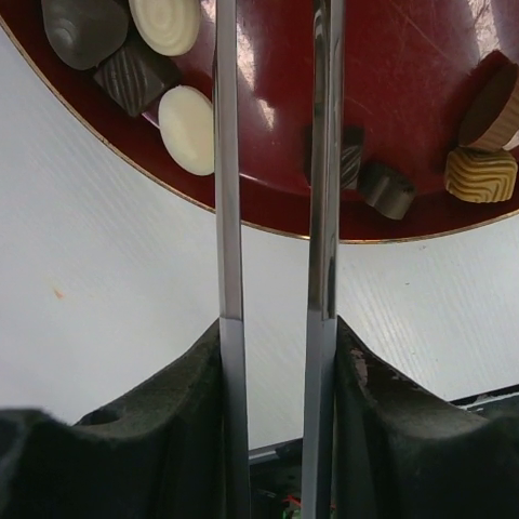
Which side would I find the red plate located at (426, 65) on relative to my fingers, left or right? Right, judging by the image.
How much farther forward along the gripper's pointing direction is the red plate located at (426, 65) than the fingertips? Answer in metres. Estimated 0.111 metres.
